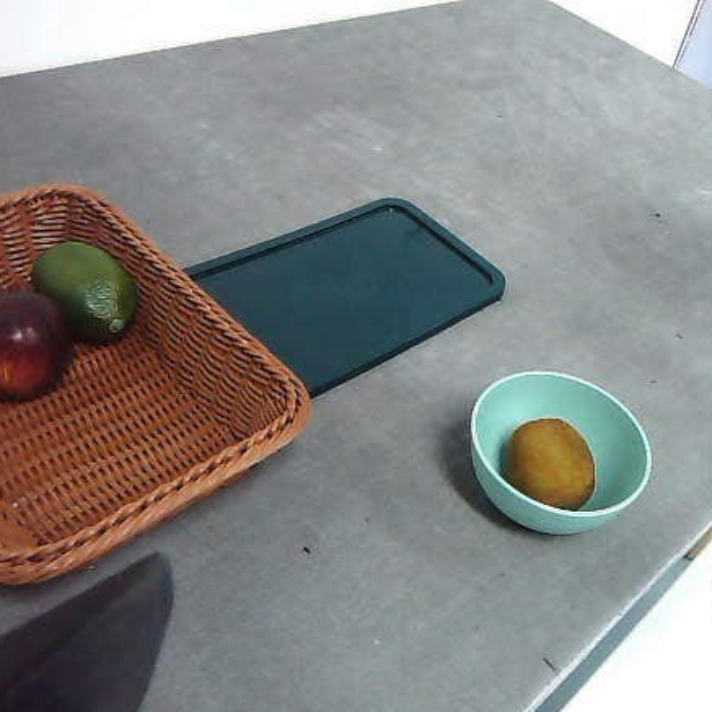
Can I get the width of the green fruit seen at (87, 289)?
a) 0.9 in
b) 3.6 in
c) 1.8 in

c)

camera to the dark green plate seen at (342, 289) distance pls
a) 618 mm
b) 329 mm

a)

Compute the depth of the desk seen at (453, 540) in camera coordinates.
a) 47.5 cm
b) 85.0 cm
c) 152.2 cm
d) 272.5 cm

a)

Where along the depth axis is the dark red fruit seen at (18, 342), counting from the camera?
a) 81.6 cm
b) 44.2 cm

b)

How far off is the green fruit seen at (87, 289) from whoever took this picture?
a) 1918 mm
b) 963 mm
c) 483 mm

c)

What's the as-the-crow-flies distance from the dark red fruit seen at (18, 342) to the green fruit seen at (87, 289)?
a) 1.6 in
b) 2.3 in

b)

